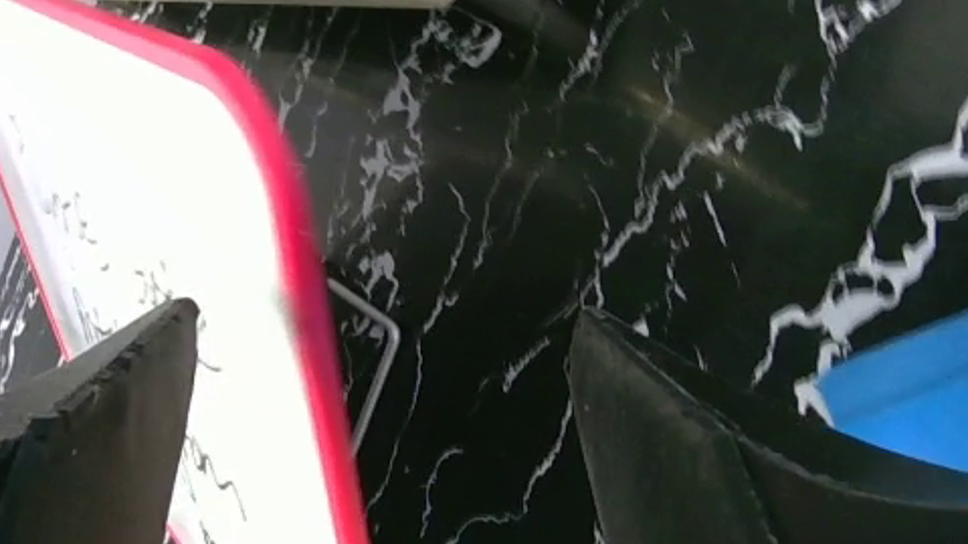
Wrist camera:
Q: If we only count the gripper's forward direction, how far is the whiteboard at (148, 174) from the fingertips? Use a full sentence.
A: Moving straight along its axis, the tool tip reaches the level of the whiteboard at (148, 174) after 5.3 centimeters.
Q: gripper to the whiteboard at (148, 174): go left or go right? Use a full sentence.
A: For alignment with the whiteboard at (148, 174), the direction of travel is left.
